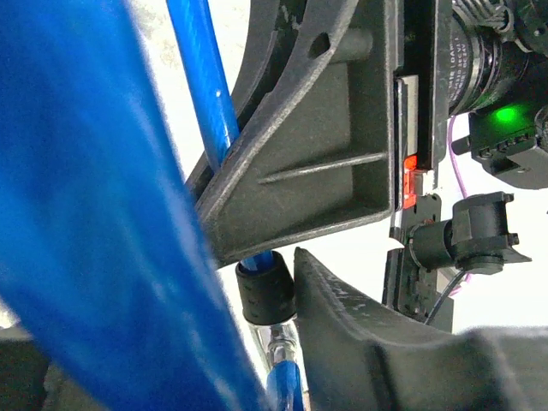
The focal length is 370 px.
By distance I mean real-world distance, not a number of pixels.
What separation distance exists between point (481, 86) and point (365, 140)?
0.078 m

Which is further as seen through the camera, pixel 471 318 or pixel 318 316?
pixel 471 318

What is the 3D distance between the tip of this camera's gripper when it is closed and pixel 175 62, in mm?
354

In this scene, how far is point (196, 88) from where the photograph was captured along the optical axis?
0.366ft

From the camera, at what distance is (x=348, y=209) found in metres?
0.141

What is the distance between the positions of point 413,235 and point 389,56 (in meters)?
0.447

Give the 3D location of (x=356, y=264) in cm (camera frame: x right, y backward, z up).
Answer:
(10.7, -49.0, -7.7)

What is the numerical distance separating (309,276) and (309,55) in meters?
0.069

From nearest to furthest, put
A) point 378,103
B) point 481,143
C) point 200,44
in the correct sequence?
point 200,44
point 378,103
point 481,143

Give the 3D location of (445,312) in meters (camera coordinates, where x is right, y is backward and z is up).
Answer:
(0.246, -0.546, -0.154)

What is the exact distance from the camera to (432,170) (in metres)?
0.146

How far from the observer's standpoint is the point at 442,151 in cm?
14.5

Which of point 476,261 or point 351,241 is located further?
point 351,241

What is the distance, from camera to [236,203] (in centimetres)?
11.6

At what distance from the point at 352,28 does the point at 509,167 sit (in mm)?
156

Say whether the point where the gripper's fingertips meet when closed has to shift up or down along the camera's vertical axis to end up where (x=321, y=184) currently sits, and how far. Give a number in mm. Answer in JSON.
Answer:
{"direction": "up", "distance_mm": 26}

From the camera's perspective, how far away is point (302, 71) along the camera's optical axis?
0.384 feet

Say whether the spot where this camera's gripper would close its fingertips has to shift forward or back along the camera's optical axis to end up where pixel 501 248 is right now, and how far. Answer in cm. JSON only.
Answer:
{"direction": "forward", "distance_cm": 26.2}

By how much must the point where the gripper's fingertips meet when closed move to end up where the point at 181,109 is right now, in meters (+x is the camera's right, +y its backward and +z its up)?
(-0.091, -0.270, 0.129)

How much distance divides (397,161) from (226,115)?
0.064 m

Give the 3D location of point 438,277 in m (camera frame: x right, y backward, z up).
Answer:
(0.235, -0.543, -0.104)

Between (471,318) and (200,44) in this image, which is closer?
(200,44)

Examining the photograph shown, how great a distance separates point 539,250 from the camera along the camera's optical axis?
39.9 cm

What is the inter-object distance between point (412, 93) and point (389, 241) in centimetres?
42.1

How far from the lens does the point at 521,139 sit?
20.7cm

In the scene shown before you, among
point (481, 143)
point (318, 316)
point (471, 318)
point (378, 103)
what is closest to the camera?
point (318, 316)

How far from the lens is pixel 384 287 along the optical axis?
1.660 ft
